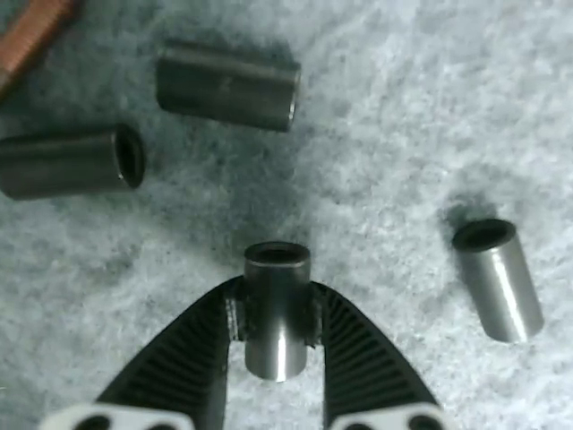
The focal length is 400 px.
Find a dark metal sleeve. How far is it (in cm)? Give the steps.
Pixel: (208, 82)
Edge pixels: (157, 72), (296, 98)
Span in pixels = √((296 - 157)² + (98 - 72)²) = 141 px
Real span ≈ 3.4 cm
Distance = focal length · real span / span in pixels = 400 · 3.4 / 141 = 9.6 cm
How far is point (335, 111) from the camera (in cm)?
11.3
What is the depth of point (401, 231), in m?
0.125
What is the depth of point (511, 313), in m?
0.117
